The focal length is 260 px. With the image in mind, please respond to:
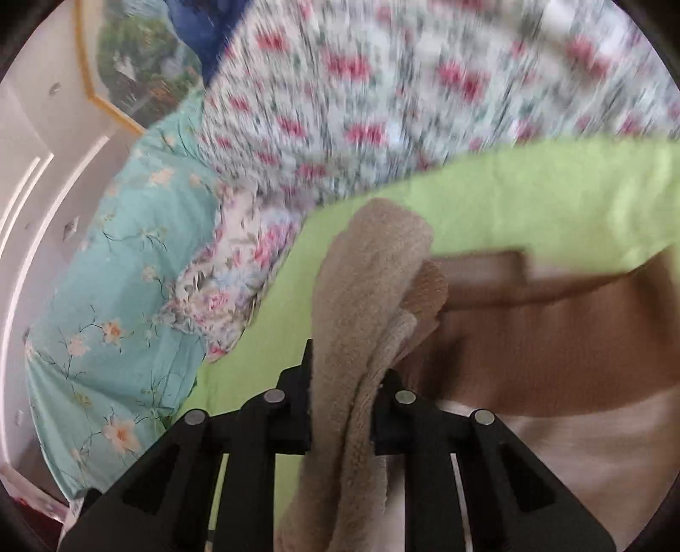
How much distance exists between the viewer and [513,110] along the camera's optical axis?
0.584ft

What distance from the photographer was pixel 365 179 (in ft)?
1.297

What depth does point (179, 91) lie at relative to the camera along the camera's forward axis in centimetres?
63.1

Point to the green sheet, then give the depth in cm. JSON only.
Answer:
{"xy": [531, 204], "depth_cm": 18.0}

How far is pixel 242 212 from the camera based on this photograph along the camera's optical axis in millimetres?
548

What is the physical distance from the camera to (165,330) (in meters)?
0.555

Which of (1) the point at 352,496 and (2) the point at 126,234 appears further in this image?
(2) the point at 126,234

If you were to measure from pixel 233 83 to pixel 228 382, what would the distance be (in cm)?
55.8

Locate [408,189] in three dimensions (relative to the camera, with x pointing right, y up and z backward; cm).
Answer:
(9.2, 11.9, -31.7)

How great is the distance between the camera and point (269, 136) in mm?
359

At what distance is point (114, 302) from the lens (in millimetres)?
435

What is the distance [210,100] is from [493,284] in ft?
1.834

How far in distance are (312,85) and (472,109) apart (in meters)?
0.185

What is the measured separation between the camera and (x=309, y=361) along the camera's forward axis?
0.314 ft

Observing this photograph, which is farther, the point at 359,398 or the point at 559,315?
the point at 559,315

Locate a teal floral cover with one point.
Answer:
(110, 276)

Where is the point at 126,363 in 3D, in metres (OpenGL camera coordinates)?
(-0.509, -0.200, -0.458)

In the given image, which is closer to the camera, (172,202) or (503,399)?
(503,399)

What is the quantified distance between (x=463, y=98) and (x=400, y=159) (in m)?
0.139
